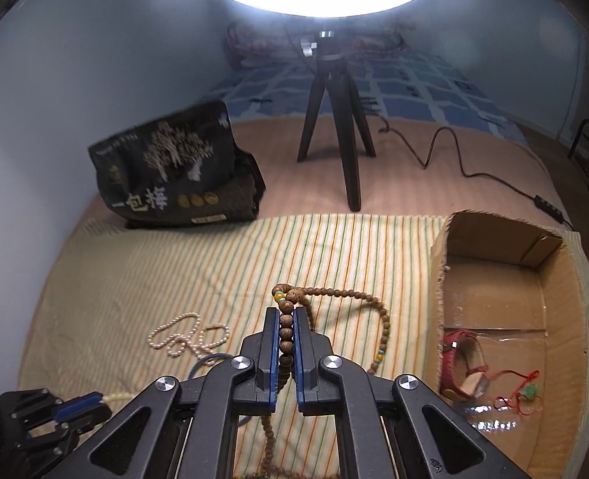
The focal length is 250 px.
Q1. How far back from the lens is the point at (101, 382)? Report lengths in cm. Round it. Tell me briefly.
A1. Depth: 19 cm.

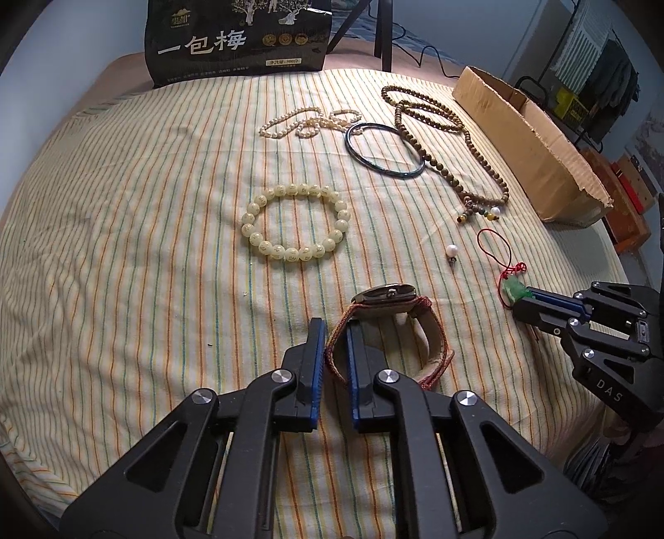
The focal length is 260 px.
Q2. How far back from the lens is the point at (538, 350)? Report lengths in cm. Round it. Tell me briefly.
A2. Depth: 13 cm.

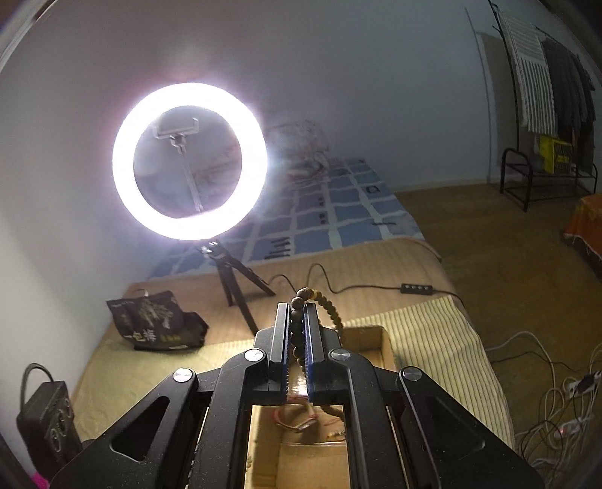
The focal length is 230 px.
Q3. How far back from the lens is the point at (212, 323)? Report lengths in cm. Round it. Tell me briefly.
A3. Depth: 50 cm.

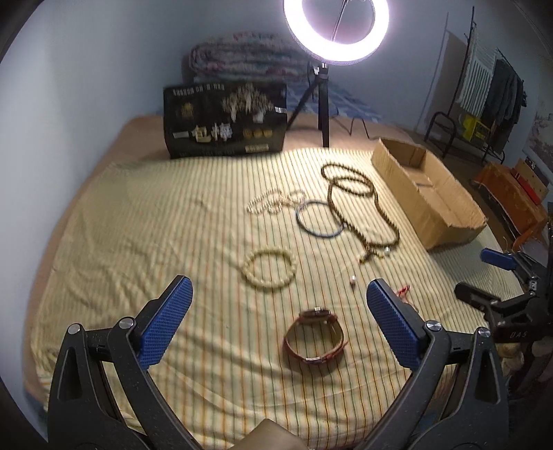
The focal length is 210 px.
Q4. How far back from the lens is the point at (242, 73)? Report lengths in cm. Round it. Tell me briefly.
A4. Depth: 97 cm.

